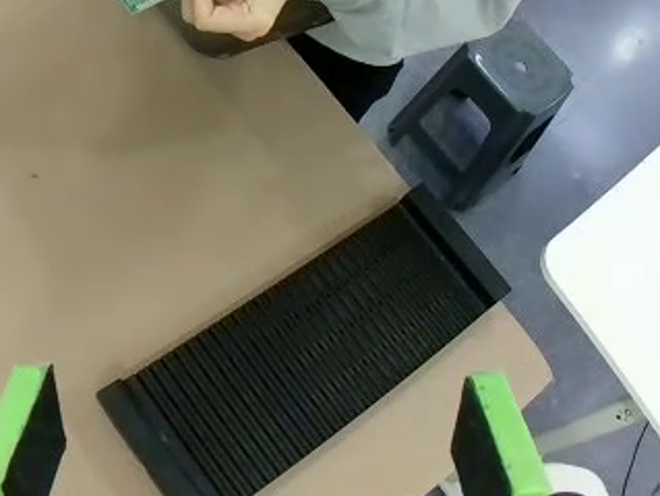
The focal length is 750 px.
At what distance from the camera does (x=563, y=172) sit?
2230 mm

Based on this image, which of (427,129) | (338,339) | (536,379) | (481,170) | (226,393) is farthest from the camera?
(427,129)

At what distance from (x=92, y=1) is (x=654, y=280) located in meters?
0.91

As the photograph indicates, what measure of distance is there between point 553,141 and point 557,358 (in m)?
0.72

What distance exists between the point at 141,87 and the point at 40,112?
138mm

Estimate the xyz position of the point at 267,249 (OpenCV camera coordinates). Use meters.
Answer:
(-0.074, 0.002, 0.881)

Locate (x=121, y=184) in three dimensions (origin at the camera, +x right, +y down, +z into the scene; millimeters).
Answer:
(-250, -74, 859)

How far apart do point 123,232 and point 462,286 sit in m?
0.42

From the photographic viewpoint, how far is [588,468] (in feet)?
5.96

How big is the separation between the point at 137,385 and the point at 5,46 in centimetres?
49.2

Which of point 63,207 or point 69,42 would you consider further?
point 69,42

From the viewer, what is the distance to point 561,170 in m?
2.23

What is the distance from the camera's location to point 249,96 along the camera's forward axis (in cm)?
96.5

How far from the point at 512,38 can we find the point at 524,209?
0.53m

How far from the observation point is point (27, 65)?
88.8 cm

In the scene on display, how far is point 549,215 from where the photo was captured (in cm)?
214.3

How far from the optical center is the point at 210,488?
73.3cm

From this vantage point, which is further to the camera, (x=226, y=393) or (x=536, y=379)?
(x=536, y=379)

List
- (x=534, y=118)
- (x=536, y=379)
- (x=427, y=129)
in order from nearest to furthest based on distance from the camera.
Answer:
(x=536, y=379) → (x=534, y=118) → (x=427, y=129)

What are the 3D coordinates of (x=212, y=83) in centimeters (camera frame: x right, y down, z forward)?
(-15.5, -21.8, 95.6)

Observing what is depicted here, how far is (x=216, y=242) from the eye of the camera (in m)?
0.87

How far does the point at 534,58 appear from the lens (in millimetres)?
1835

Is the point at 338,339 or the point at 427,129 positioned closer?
the point at 338,339
